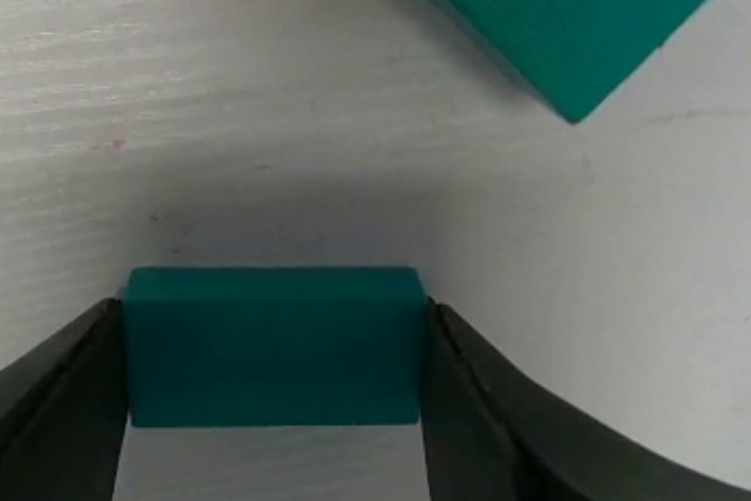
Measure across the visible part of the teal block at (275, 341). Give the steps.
Real size ≈ 2.6 cm
Opposite edges: (275, 268), (275, 424)
Size in the image = 424 - 268 = 156 px
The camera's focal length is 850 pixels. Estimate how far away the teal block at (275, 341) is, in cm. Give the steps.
Distance from the camera = focal length * real size / size in the image = 850 * 2.6 / 156 = 14.2 cm
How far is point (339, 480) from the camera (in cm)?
16.5
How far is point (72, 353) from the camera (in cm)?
11.8
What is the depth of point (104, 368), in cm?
12.9
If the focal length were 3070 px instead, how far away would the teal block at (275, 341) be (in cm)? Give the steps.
Distance from the camera = focal length * real size / size in the image = 3070 * 2.6 / 156 = 51.2 cm
